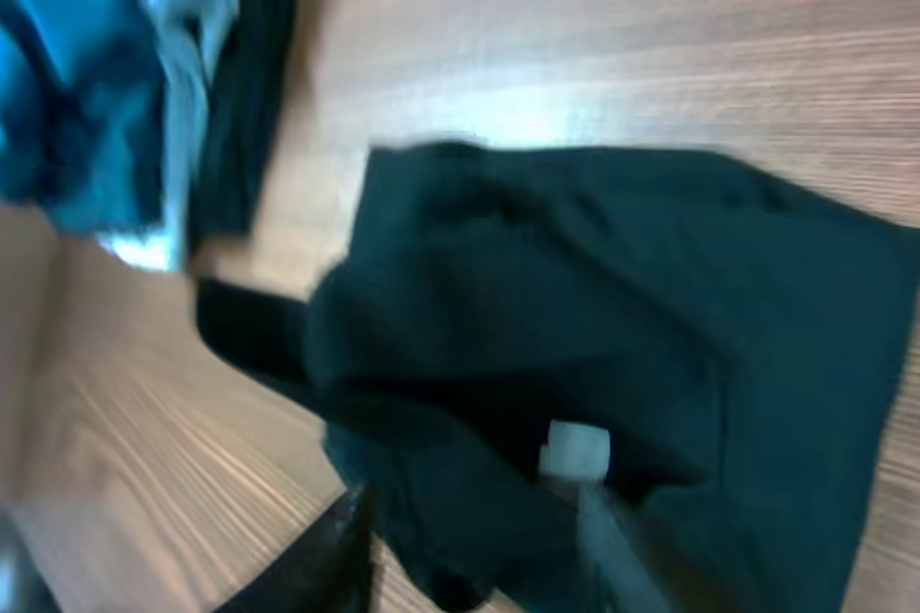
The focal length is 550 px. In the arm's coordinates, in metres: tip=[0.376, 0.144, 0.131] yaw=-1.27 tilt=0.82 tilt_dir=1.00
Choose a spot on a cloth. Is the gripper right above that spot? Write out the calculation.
Cloth: pixel (643, 295)
Spot straight below the gripper: (694, 452)
Gap right in the picture ≈ -0.015 m
Gap up in the picture ≈ 0.057 m
Picture right, in the arm's axes = (cos(yaw), sin(yaw)) = (cos(-1.27), sin(-1.27)) = (0.296, -0.955)
Picture up, in the arm's axes = (-sin(yaw), cos(yaw)) = (0.955, 0.296)
Move = gap right × picture right + gap up × picture up = -0.015 × (0.296, -0.955) + 0.057 × (0.955, 0.296) = (0.050, 0.031) m
Goal = tip + move = (0.376, 0.144) + (0.050, 0.031) = (0.426, 0.175) m
Distance to move = √(0.050² + 0.031²) = 0.059 m
Lined up (within 0.02 m)? 0.059 ≥ 0.02, so no
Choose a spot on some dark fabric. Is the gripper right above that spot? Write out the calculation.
Dark fabric: pixel (249, 79)
Spot straight below the gripper: (694, 452)
Gap right in the picture ≈ -0.315 m
Gap up in the picture ≈ 0.255 m
Picture right, in the arm's axes = (cos(yaw), sin(yaw)) = (cos(-1.27), sin(-1.27)) = (0.296, -0.955)
Picture up, in the arm's axes = (-sin(yaw), cos(yaw)) = (0.955, 0.296)
Move = gap right × picture right + gap up × picture up = -0.315 × (0.296, -0.955) + 0.255 × (0.955, 0.296) = (0.150, 0.376) m
Goal = tip + move = (0.376, 0.144) + (0.150, 0.376) = (0.526, 0.520) m
Distance to move = √(0.150² + 0.376²) = 0.405 m
Lined up (within 0.02 m)? 0.405 ≥ 0.02, so no
